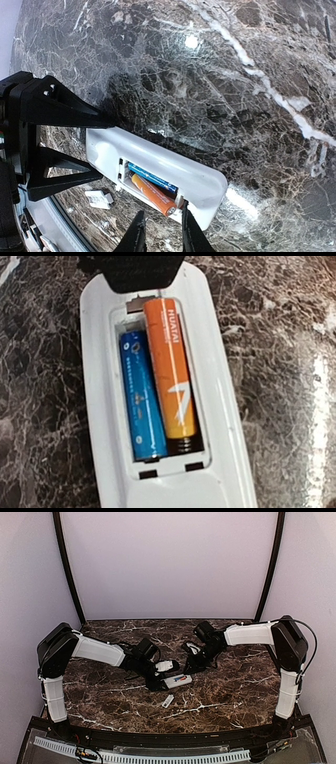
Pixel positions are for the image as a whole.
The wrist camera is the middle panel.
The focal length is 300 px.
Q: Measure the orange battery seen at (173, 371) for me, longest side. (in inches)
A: approx. 1.7 inches
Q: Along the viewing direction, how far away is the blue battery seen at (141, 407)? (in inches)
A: approx. 3.5 inches
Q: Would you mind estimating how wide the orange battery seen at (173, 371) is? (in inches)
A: approx. 0.4 inches
